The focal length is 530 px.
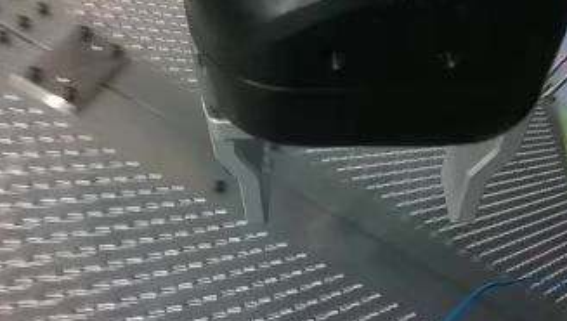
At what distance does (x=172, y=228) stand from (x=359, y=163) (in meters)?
0.254

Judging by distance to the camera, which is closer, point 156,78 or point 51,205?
point 51,205

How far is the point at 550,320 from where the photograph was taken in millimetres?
573

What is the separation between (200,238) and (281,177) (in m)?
0.122

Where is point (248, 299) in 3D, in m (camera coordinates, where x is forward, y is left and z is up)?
(0.396, 0.026, -0.105)

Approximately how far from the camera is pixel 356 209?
53.1cm

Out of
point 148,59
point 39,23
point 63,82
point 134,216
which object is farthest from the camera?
point 148,59

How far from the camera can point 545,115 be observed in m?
1.020

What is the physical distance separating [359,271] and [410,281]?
0.201ft

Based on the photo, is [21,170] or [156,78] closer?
[21,170]

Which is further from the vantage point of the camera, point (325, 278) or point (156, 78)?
point (156, 78)

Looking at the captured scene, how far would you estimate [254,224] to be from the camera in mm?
449

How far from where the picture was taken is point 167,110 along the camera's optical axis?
0.491 meters

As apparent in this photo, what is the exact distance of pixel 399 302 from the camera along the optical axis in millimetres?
473

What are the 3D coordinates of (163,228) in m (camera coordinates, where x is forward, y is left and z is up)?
(0.402, 0.090, -0.051)

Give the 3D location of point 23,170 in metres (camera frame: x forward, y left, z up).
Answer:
(0.379, 0.180, -0.008)

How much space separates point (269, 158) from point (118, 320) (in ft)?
0.733

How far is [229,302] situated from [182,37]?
312 mm

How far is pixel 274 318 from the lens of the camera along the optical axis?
0.397 metres

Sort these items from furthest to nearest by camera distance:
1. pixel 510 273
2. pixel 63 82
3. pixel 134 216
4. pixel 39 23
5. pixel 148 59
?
1. pixel 510 273
2. pixel 148 59
3. pixel 39 23
4. pixel 63 82
5. pixel 134 216

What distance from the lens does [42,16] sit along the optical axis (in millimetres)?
491

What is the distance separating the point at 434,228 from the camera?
578 millimetres

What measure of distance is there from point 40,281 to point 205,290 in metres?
0.107
